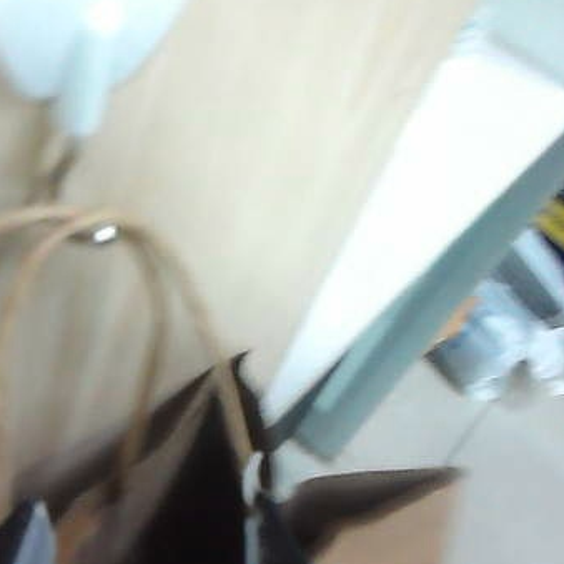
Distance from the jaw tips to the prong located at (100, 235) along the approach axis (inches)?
around 1.8 inches
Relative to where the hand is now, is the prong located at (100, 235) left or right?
left
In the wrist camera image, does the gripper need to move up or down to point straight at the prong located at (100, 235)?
up
